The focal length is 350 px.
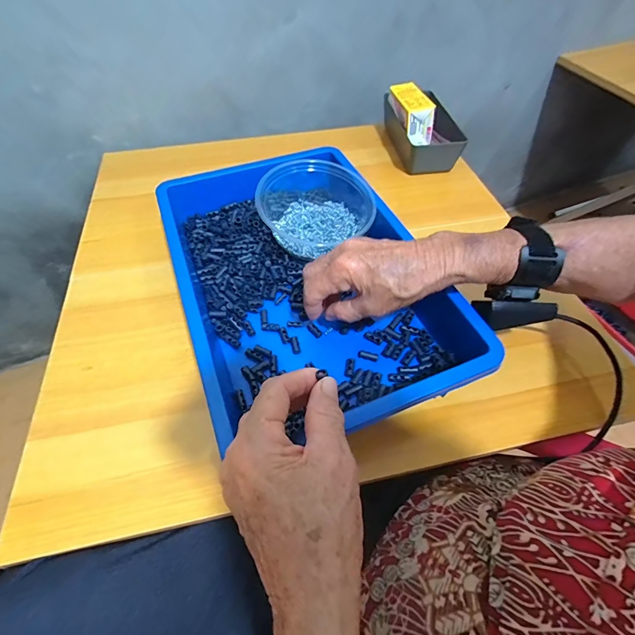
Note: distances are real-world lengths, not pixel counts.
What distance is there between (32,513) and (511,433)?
0.414 m

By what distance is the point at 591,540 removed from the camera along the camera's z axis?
196mm

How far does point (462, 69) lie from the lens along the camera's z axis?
2.744ft

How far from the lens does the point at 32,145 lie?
55.1 cm

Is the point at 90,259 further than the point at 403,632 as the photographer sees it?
Yes

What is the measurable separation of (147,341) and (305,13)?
582 mm

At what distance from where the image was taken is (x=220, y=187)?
17.87 inches

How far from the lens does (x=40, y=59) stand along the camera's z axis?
19.11 inches

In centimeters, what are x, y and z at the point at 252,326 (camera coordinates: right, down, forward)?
(-7.1, 1.0, 37.8)

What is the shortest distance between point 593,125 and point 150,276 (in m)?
1.471

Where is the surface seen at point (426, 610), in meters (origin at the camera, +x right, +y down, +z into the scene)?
(0.072, 0.193, 0.228)

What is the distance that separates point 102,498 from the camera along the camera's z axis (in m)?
0.290

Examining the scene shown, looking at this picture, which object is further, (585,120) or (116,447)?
(585,120)

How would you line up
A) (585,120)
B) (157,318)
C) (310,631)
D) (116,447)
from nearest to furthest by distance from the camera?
(310,631), (116,447), (157,318), (585,120)

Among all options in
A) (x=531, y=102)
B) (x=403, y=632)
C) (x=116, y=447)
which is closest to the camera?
(x=403, y=632)

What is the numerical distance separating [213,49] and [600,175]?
1.580m

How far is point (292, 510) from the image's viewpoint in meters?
0.167

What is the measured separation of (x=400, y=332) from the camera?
1.228ft

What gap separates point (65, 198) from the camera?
626 millimetres

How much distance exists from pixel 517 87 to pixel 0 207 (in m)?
1.202

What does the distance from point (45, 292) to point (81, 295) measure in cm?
48.1

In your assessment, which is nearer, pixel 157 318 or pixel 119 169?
pixel 157 318

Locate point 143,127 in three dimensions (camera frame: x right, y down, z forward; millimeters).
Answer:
(-299, -325, 593)
